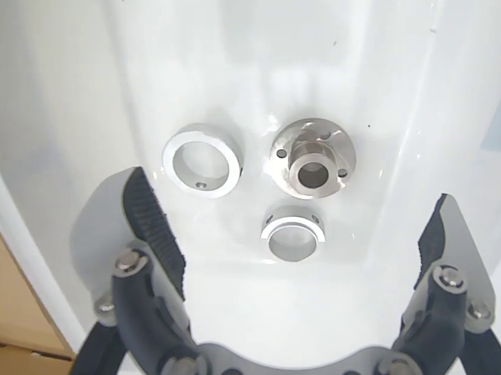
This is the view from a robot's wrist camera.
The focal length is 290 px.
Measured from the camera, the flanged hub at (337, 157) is 17.6 cm away.
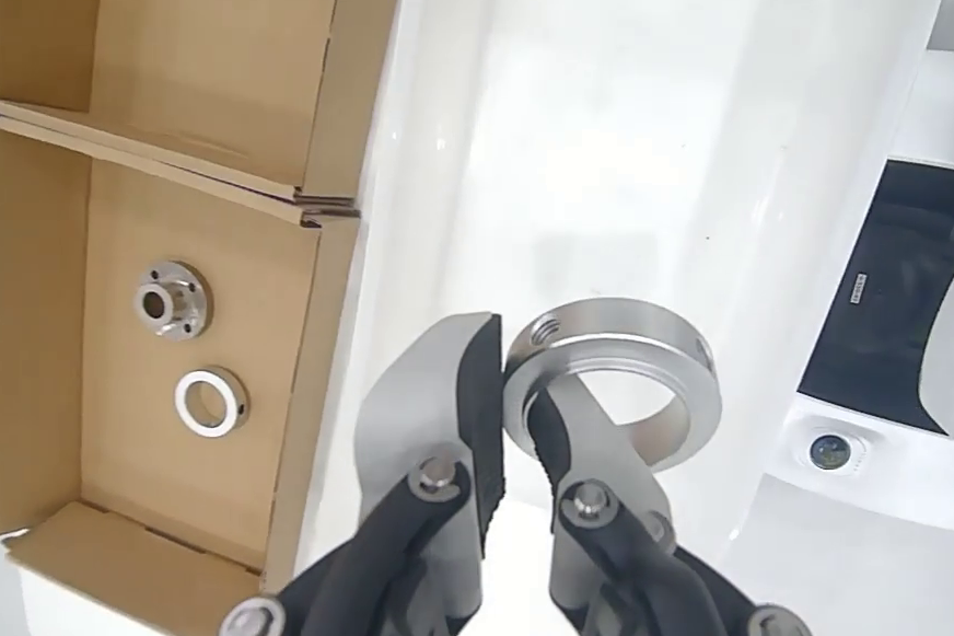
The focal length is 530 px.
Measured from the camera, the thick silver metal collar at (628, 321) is 11.7 cm away.
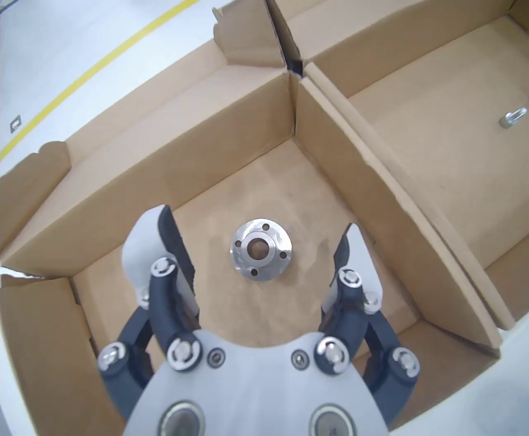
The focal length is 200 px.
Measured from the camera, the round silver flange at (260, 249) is 17.5 cm away.
